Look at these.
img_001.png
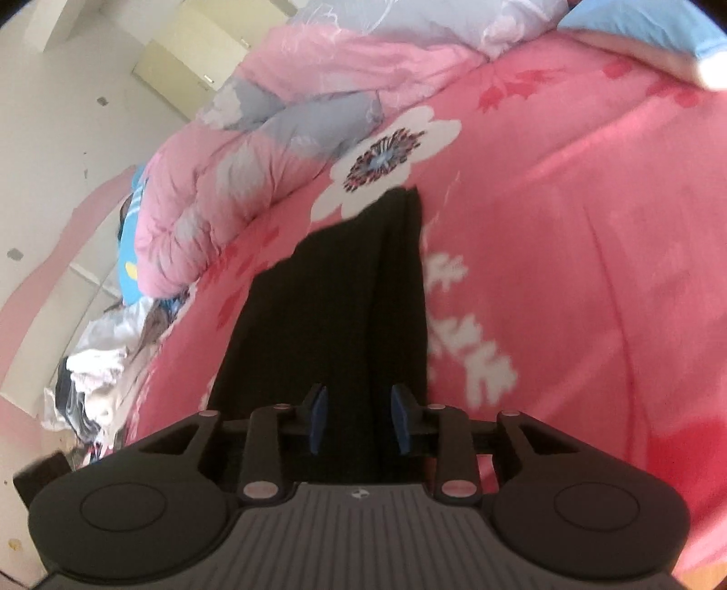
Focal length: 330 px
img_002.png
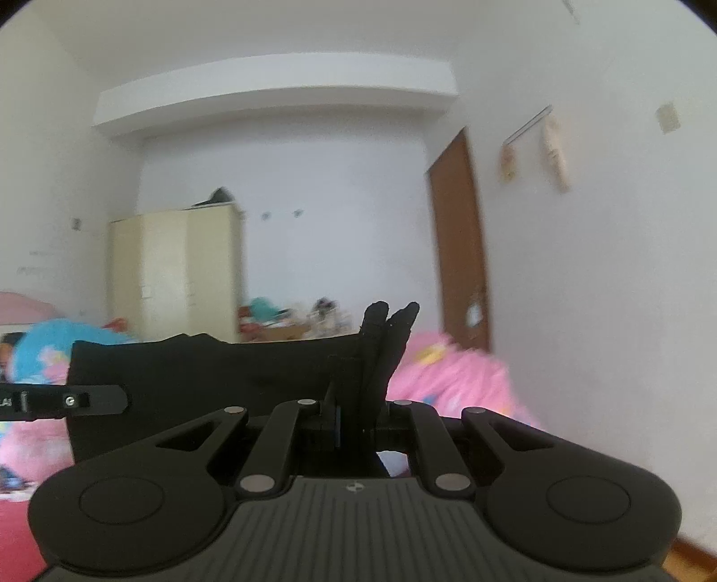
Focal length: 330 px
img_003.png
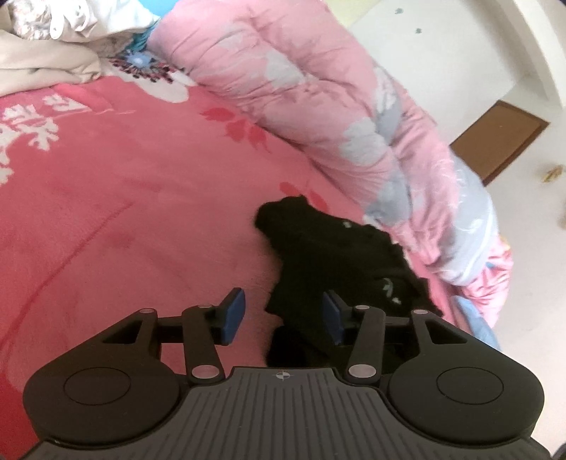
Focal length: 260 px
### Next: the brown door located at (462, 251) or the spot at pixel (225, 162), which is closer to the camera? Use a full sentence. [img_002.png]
In the depth comparison of the brown door located at (462, 251) and the spot at pixel (225, 162), the closer one is the brown door located at (462, 251).

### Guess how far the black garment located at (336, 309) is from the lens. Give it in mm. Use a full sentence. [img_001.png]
The distance from the camera to the black garment located at (336, 309) is 242 millimeters.

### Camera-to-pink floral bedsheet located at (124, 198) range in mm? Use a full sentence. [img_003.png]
The pink floral bedsheet located at (124, 198) has a depth from the camera of 159 millimeters.

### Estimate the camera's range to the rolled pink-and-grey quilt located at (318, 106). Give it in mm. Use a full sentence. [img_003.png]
The image puts the rolled pink-and-grey quilt located at (318, 106) at a depth of 393 millimeters.

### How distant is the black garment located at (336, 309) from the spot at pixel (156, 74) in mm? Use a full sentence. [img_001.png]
distance from the spot at pixel (156, 74) to the black garment located at (336, 309) is roughly 2526 millimeters

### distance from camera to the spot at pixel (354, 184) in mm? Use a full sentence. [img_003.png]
The camera sees the spot at pixel (354, 184) at a depth of 482 millimeters.

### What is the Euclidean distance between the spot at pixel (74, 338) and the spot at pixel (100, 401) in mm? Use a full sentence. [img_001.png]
Measured point to point, the spot at pixel (74, 338) and the spot at pixel (100, 401) are 680 millimeters apart.

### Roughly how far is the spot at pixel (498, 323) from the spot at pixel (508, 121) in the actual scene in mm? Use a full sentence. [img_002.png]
The real-world distance between the spot at pixel (498, 323) and the spot at pixel (508, 121) is approximately 1096 millimeters.

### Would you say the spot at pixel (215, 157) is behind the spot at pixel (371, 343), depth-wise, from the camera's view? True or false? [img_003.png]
true

